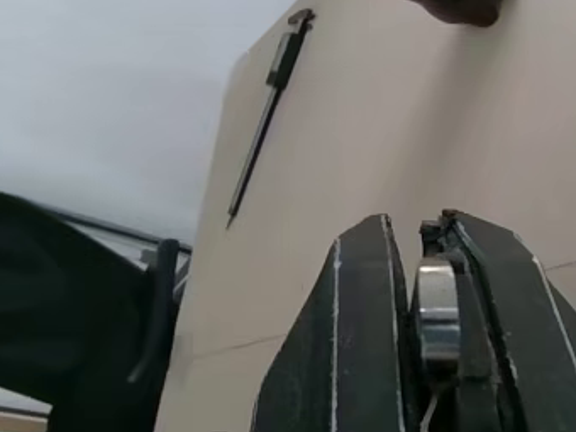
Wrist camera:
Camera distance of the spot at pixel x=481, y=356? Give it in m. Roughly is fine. Approximately 0.07 m.
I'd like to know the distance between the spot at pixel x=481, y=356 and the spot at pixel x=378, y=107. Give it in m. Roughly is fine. Approximately 0.44 m.
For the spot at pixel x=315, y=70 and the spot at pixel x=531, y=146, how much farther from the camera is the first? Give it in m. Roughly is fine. Approximately 0.30 m.
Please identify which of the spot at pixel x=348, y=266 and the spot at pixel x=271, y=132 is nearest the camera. The spot at pixel x=348, y=266.
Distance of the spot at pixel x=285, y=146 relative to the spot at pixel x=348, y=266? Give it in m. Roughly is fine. Approximately 0.57 m.
